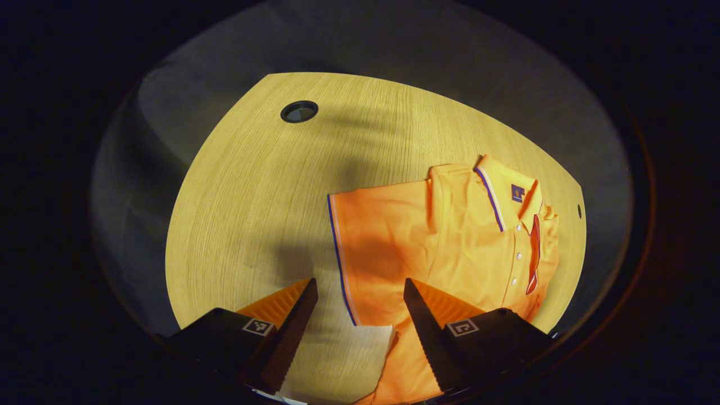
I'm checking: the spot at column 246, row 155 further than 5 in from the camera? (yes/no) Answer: yes
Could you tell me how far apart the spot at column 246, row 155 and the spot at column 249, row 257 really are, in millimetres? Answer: I'd say 137 mm.
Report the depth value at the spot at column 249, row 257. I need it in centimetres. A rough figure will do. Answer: Somewhere near 16 cm.
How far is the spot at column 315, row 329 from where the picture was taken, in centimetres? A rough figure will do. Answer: 14 cm from the camera.
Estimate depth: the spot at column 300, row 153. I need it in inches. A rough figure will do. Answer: Roughly 8 in from the viewpoint.
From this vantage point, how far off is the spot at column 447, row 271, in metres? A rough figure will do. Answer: The camera is 0.16 m from the spot at column 447, row 271.
